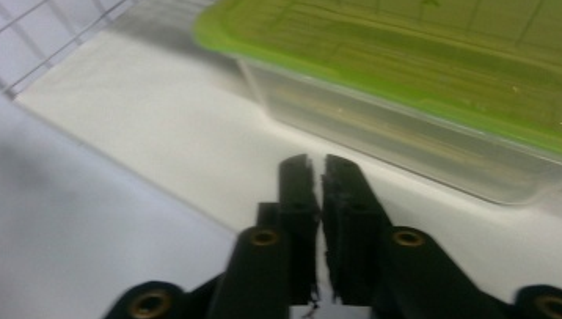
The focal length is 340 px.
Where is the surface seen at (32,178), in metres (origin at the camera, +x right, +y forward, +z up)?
(-0.135, 0.184, -0.010)

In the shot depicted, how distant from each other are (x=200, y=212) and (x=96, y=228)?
55 millimetres

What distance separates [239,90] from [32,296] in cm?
13.4

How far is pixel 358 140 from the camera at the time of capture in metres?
0.154

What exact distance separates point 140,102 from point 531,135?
175 millimetres

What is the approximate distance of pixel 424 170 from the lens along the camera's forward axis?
14.2cm

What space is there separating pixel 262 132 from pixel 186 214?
0.053 meters

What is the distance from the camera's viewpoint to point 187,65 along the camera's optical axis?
0.201 meters

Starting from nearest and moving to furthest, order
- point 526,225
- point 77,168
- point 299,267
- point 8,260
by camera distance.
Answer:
1. point 299,267
2. point 526,225
3. point 8,260
4. point 77,168

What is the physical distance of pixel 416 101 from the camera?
0.100 metres

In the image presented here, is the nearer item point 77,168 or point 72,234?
point 72,234

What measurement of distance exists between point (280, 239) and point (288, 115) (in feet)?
0.339

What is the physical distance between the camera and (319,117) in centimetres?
15.3

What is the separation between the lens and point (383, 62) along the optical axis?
0.607ft

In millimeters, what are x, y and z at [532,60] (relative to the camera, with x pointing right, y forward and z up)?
(128, 173, 50)

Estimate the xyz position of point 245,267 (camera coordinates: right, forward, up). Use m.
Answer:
(-0.006, 0.061, -0.020)

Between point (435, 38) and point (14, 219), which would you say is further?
point (435, 38)

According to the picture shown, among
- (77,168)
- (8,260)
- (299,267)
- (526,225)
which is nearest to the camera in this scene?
(299,267)

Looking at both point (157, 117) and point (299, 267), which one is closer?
point (299, 267)

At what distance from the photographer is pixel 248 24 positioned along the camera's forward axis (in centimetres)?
13.7

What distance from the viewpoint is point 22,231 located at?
0.165 metres

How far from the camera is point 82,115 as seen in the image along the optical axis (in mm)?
187

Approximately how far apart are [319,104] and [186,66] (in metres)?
0.096
